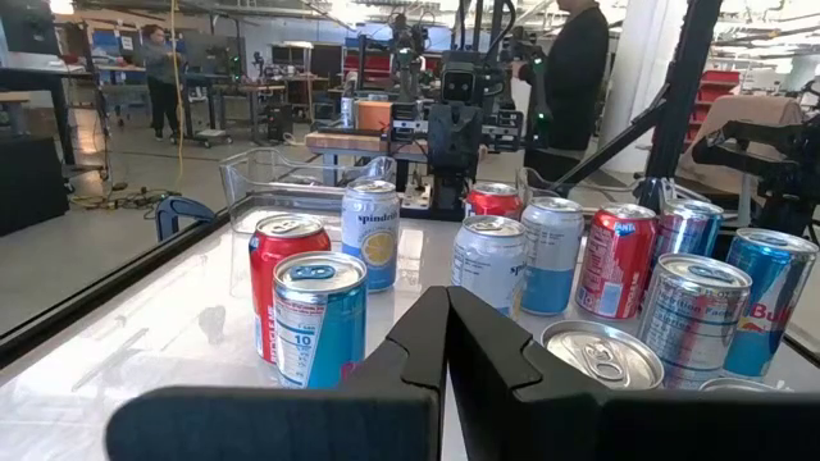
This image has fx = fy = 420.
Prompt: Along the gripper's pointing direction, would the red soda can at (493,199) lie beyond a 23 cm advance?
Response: Yes

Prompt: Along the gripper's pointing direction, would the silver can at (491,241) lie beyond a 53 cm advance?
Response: No

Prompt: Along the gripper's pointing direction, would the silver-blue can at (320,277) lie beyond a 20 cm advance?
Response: No

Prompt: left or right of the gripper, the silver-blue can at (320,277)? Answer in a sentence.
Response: Horizontally, the silver-blue can at (320,277) is offset from the gripper to the left.

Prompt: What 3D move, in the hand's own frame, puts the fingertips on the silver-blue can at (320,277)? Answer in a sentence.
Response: The fingertips will meet the silver-blue can at (320,277) after a gripper-frame move of 2.4 in to the left, 1.8 in down and 4.5 in forward.

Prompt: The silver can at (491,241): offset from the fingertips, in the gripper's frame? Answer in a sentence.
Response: The TCP reaches the silver can at (491,241) after a tool-frame translation of 2.1 in to the right, 2.7 in down and 9.0 in forward.

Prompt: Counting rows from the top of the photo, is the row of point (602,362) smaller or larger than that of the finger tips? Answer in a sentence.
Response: The row number is larger for point (602,362).

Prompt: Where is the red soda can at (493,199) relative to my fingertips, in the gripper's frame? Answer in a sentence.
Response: Measured from the fingertips in the gripper's own frame, the red soda can at (493,199) lies 3.2 in to the right, 2.8 in down and 14.5 in forward.

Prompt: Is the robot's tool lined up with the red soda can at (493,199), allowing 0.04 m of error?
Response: No

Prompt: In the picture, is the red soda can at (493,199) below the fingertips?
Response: No.

